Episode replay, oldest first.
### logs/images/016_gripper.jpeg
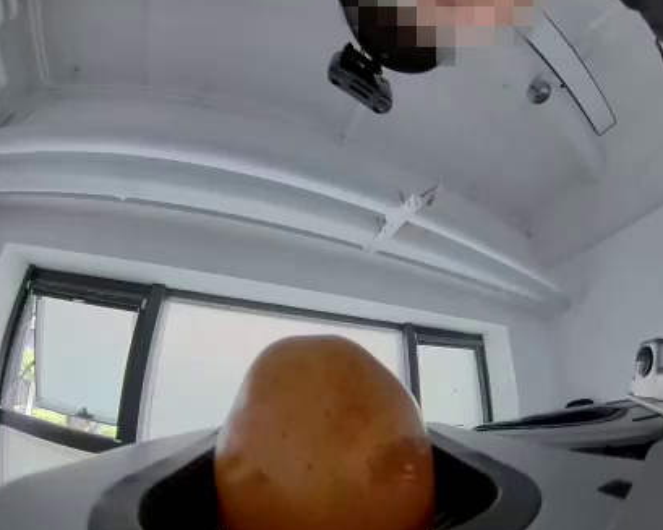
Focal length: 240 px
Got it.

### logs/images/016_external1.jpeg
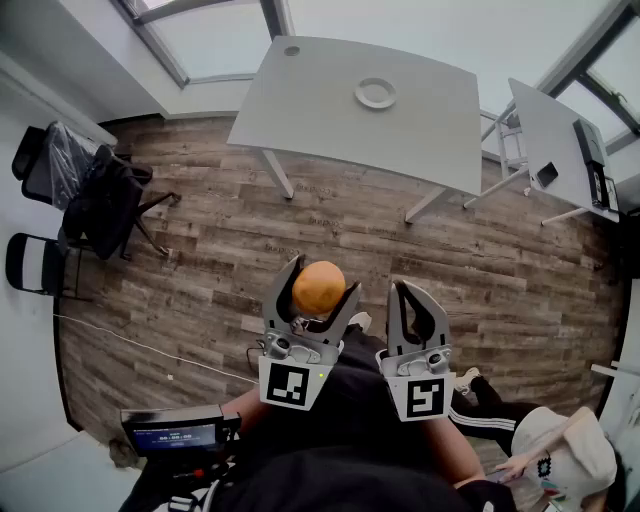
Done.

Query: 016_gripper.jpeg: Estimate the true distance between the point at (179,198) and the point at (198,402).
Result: About 100.0 cm.
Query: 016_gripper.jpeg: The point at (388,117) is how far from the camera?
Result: About 171.4 cm.
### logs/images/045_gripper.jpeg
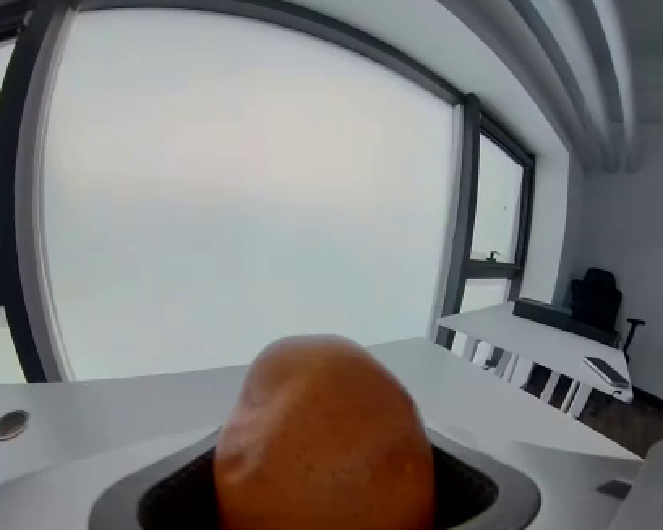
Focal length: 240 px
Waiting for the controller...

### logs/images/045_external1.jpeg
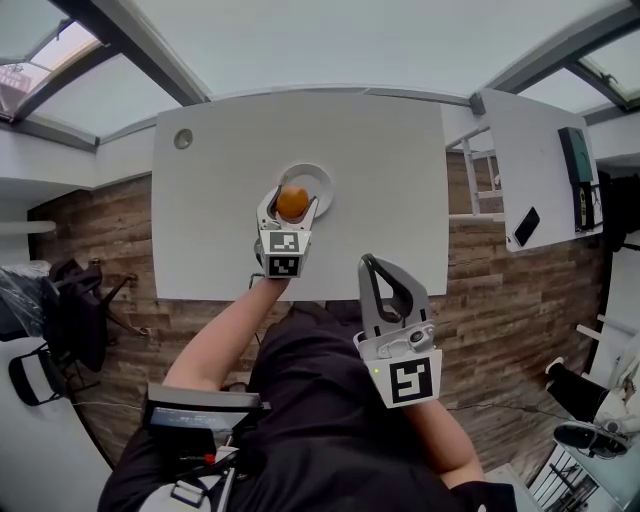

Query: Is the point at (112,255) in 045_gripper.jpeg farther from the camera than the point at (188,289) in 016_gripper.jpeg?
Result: No.
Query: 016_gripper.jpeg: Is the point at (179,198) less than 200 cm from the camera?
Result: Yes.
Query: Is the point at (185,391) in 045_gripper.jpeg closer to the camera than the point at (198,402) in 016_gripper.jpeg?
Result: Yes.
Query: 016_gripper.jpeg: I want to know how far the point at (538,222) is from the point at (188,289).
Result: About 359.1 cm.
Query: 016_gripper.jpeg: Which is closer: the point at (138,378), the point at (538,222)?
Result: The point at (138,378).
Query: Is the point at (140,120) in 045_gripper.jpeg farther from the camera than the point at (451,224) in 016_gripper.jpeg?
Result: No.
